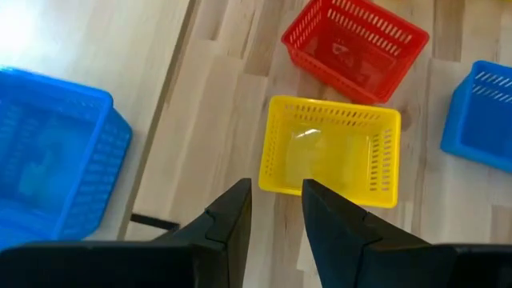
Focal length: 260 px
- If this photo were printed and then turned round through a full circle, which side would the red basket located at (353, 43) be on, right or left?
A: left
B: right
- B: right
- If the blue basket located at (477, 135) swapped spots with whatever lies at the centre of the frame, would the centre item head left or right?
A: right
B: left
- A: right
- Which side of the image centre has room free of the red basket located at (353, 43), right or left?
A: left
B: right
- A: left
- Would turning the camera right reduce the error in centring the blue basket located at (477, 135)?
A: yes
B: no
- A: yes
